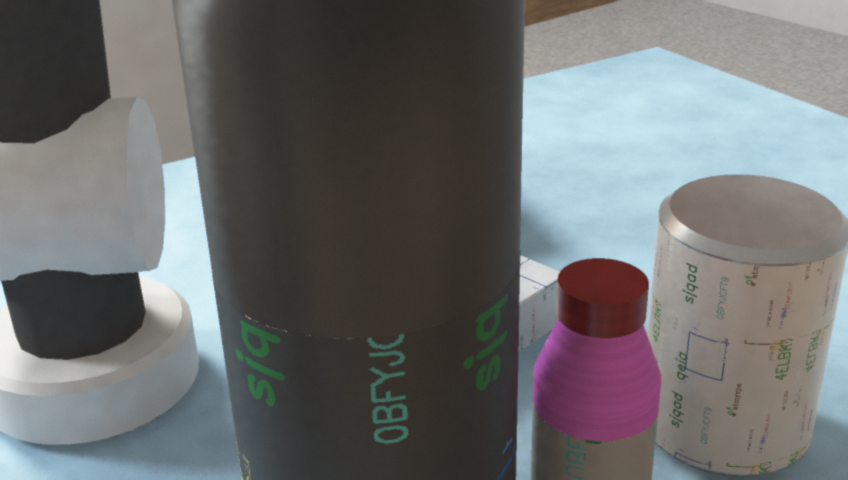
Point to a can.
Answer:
[743,319]

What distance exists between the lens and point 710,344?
403mm

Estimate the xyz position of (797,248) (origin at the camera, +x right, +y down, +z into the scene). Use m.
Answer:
(0.139, 0.003, 0.380)

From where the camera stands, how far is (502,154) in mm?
254

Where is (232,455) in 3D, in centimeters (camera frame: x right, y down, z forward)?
(-8.5, 9.5, 45.4)

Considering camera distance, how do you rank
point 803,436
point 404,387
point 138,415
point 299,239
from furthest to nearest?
point 138,415 → point 803,436 → point 404,387 → point 299,239

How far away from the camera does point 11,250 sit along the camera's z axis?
0.425m

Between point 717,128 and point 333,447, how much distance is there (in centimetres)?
56.5

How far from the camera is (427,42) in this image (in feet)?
0.734

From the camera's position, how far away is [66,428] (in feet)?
1.487

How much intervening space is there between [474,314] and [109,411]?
0.821ft

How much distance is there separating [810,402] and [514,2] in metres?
0.257

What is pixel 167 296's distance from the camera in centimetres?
50.7

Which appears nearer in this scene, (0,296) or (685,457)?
(685,457)

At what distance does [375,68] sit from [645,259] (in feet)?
1.316

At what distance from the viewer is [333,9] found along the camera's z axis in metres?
0.218

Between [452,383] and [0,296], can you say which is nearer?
[452,383]

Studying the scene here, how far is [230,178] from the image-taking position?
0.246 meters
